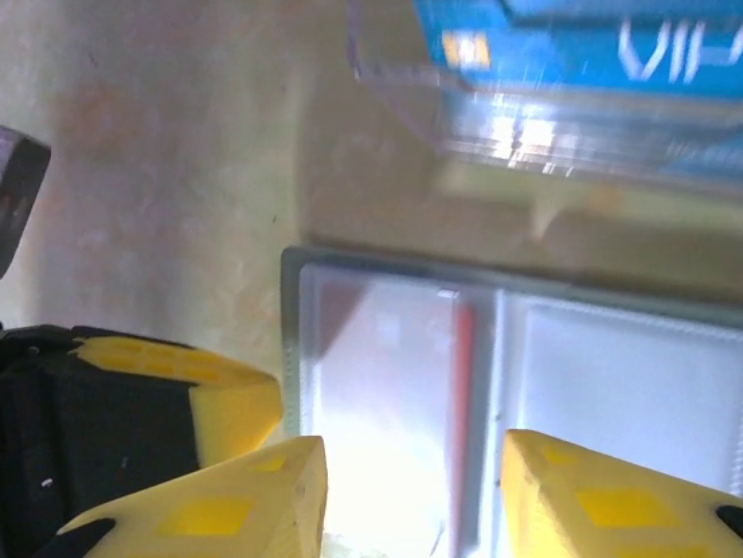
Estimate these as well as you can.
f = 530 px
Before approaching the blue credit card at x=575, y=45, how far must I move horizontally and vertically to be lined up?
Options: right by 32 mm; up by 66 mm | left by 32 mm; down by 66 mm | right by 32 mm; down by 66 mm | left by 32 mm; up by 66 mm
right by 32 mm; up by 66 mm
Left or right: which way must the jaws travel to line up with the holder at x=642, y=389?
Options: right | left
right
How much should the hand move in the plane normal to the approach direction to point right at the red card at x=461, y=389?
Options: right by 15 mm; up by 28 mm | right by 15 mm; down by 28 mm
right by 15 mm; down by 28 mm
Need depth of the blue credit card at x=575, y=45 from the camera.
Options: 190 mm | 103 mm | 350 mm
103 mm
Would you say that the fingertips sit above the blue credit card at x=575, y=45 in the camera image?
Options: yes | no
no
